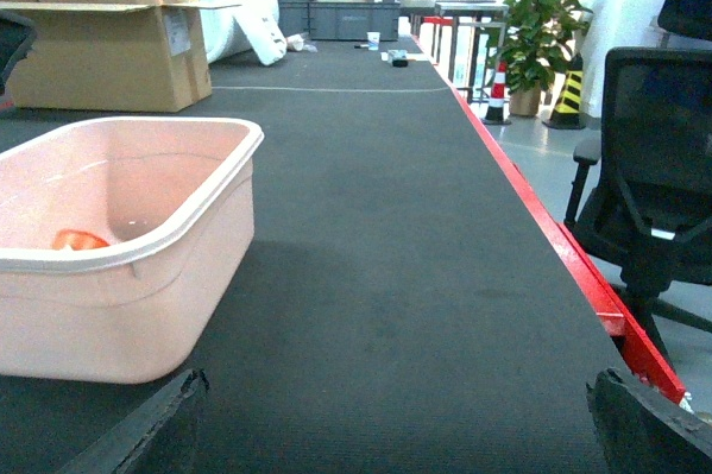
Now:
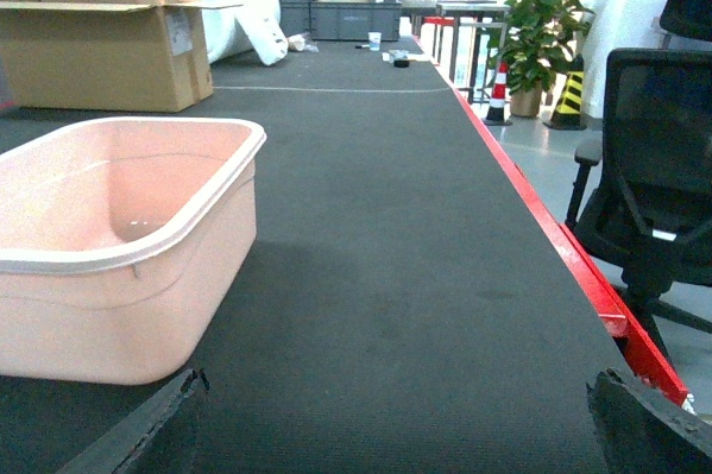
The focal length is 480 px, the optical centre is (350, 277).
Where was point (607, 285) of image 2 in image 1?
[606, 284]
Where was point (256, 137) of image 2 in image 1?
[253, 136]
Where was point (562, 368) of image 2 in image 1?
[560, 367]
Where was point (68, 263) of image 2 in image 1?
[65, 262]
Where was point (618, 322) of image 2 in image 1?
[616, 321]
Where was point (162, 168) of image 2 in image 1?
[160, 167]
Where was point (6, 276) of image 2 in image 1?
[3, 275]
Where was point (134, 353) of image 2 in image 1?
[132, 352]
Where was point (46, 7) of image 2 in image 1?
[44, 8]
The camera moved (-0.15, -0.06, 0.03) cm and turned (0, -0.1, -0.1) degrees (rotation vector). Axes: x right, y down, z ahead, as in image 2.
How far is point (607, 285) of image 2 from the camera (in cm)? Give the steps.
Match in image 1: (606, 284)
Lens distortion: small
Without the rotation = (606, 284) rotated by (0, 0.1, 0.1) degrees = (607, 284)
Shift in y = 284 - 285 = -1 px, too small to triangulate
Estimated depth: about 54.1 cm
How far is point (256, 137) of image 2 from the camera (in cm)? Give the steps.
Match in image 1: (253, 136)
Lens distortion: small
Without the rotation = (253, 136) rotated by (0, 0.1, 0.1) degrees = (254, 136)
Shift in x = 254 - 256 = -2 px, too small to triangulate
Estimated depth: about 50.7 cm
